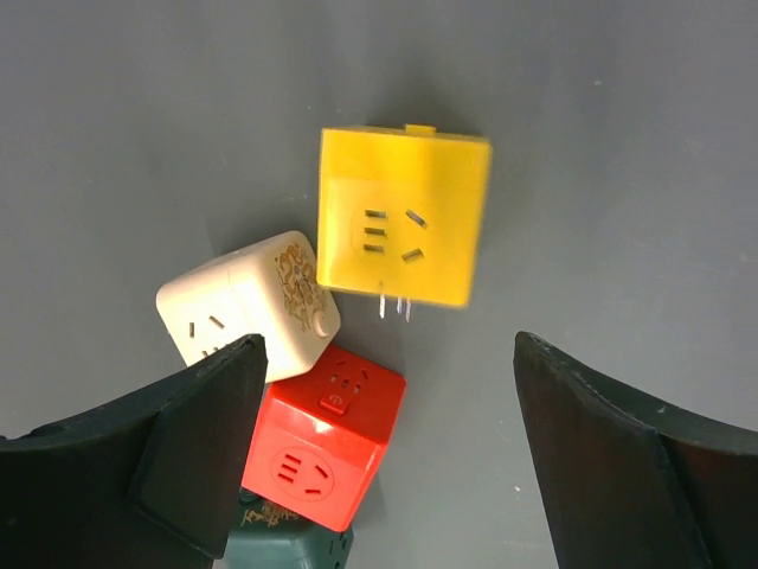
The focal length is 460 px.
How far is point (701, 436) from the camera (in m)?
0.068
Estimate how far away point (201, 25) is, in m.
0.214
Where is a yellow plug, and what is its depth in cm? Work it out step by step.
Location: (400, 204)
Opposite edges: (320, 202), (480, 220)
Span in pixels = sqrt((480 - 320)**2 + (220 - 202)**2) = 161 px
True span ~ 5.6 cm
Distance = focal length * true span / span in pixels = 460 * 5.6 / 161 = 16.0 cm
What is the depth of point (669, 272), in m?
0.207
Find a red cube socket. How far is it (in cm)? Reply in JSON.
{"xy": [325, 426], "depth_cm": 20.2}
